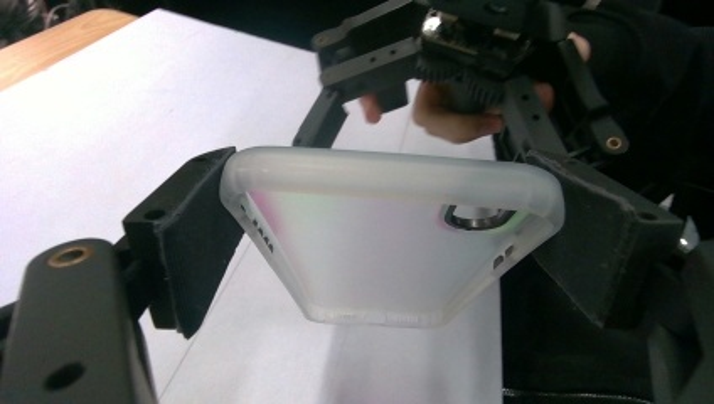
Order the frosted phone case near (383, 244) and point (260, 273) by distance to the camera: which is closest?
the frosted phone case near (383, 244)
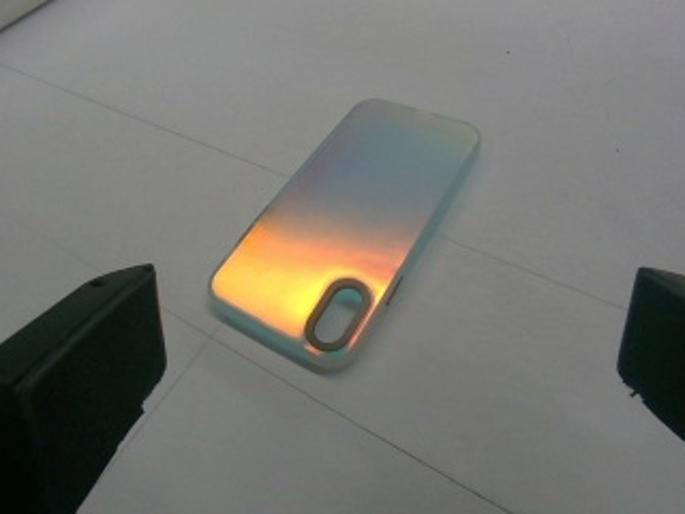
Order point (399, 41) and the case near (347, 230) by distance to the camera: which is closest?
the case near (347, 230)
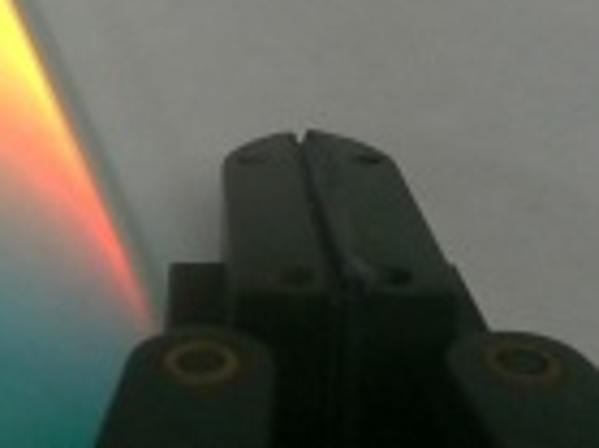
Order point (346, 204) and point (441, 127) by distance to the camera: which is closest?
point (346, 204)
